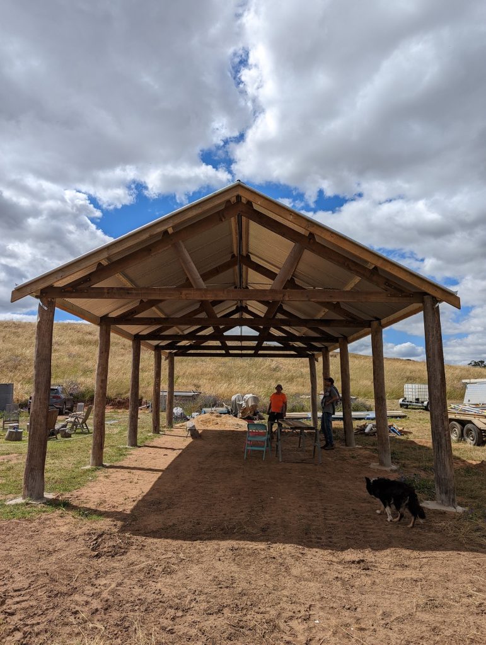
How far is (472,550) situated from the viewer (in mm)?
4492

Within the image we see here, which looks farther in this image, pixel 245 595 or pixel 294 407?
pixel 294 407

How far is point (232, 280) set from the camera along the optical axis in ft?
41.0

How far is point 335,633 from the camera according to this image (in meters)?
2.88

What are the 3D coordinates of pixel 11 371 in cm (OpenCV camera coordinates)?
(-1836, 387, 3212)

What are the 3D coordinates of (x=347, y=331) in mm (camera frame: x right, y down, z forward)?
(3013, 247, 11758)

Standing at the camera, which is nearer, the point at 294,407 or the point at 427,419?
the point at 427,419

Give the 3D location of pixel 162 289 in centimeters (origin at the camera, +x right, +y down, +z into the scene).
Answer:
(-132, -55, 670)

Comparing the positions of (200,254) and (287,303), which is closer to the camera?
(200,254)

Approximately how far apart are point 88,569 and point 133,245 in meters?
4.64

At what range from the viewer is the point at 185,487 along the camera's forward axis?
23.6ft

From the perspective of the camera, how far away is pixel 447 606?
129 inches

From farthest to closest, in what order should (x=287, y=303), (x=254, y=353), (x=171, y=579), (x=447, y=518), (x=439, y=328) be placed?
(x=254, y=353) > (x=287, y=303) > (x=439, y=328) > (x=447, y=518) > (x=171, y=579)

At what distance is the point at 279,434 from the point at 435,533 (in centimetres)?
519

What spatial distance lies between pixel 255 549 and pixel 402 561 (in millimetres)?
1515

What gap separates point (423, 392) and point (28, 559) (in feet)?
80.2

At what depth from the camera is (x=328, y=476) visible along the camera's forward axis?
8219 millimetres

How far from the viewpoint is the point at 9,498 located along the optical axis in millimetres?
6230

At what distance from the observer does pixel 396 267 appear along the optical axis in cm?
632

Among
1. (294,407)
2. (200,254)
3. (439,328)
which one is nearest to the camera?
(439,328)

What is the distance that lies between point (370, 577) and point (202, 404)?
69.2ft

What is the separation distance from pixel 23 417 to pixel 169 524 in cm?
1742

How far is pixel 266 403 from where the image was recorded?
2598cm
